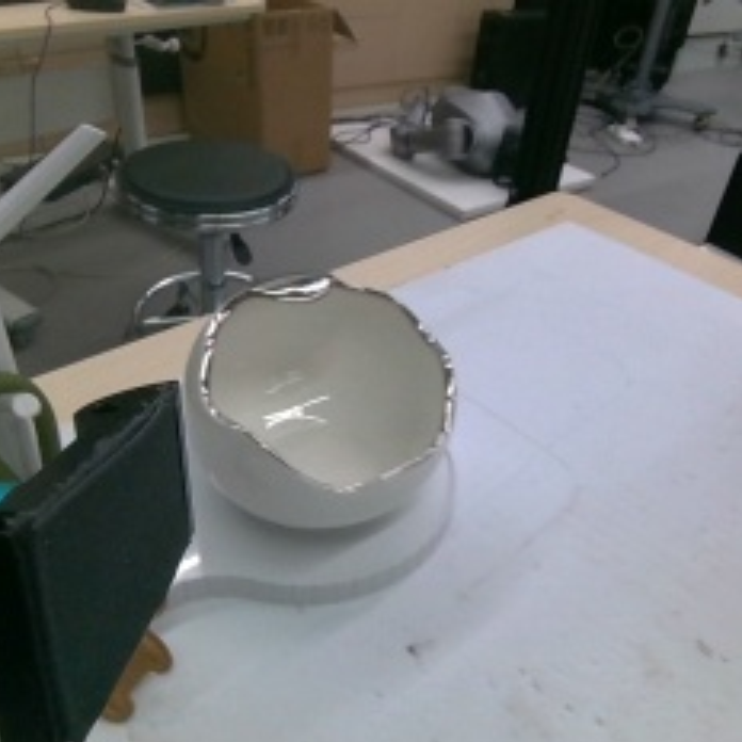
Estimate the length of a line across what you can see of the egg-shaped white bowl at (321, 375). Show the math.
Real size ≈ 12.8 cm
Edge pixels: (318, 279), (318, 526)
Size in the image = 526 - 279 = 247 px
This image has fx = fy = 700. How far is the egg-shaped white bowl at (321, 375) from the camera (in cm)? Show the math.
Depth = focal length · real size / size in the image = 700 · 12.8 / 247 = 36.3 cm
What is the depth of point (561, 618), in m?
0.349
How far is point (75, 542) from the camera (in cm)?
6.6
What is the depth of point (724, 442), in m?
0.474
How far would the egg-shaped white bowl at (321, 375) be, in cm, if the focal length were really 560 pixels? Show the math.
Depth = focal length · real size / size in the image = 560 · 12.8 / 247 = 29.0 cm
